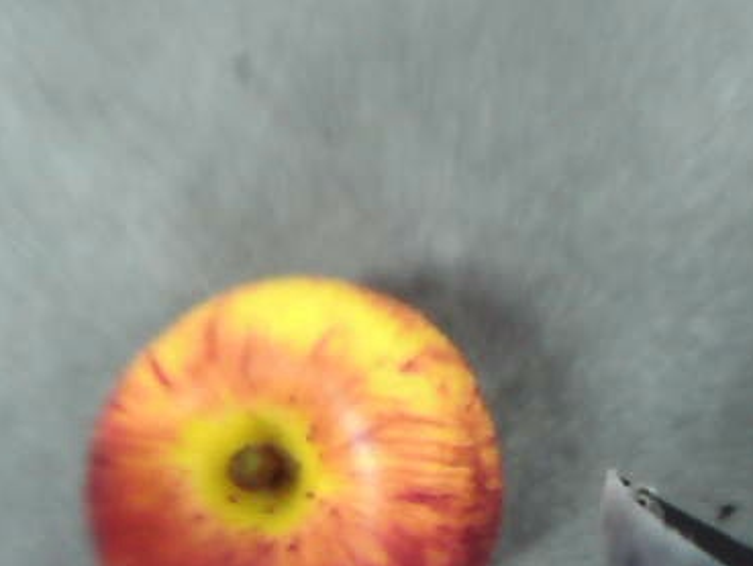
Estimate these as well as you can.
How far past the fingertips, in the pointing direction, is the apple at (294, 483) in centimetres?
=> 0.6cm
